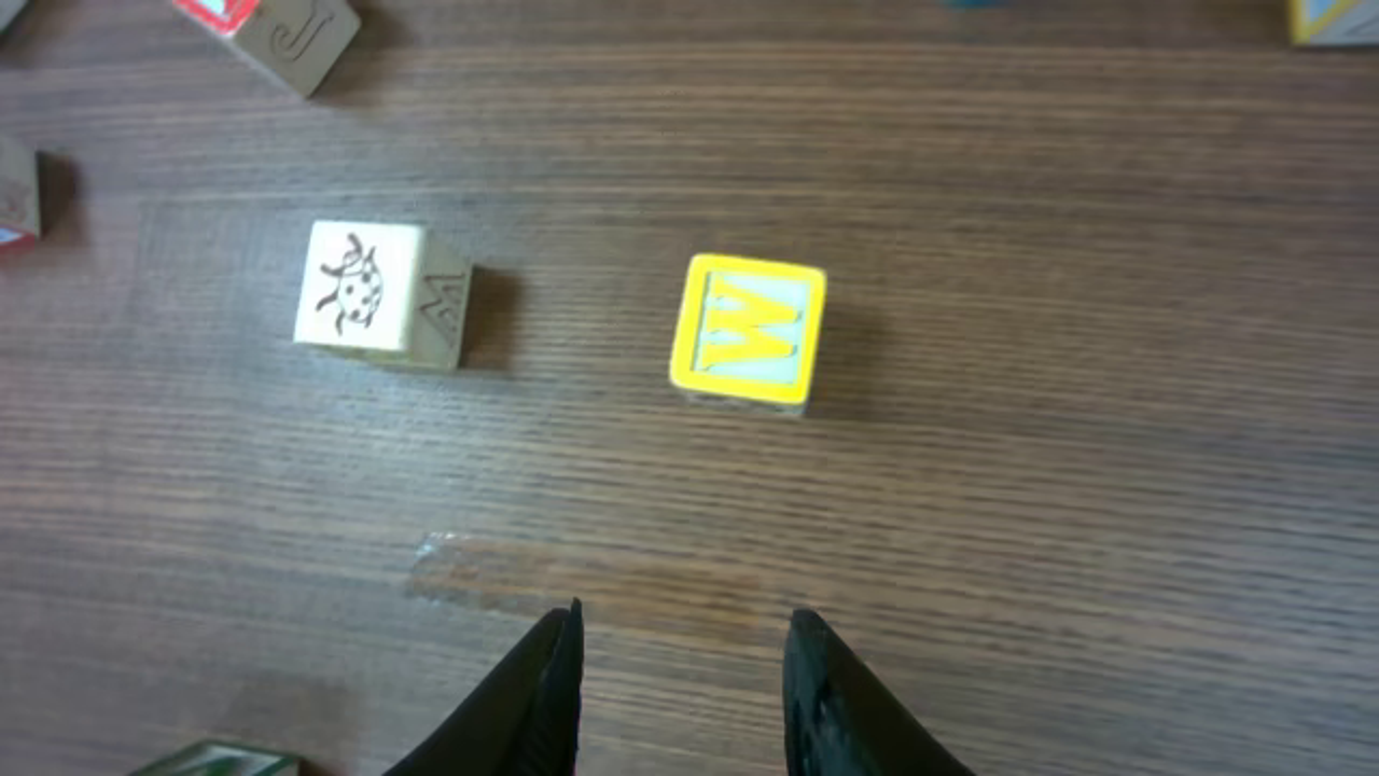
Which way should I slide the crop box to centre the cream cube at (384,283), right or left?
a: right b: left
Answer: b
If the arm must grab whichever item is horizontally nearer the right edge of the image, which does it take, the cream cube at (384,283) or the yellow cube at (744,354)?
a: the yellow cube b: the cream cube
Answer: a
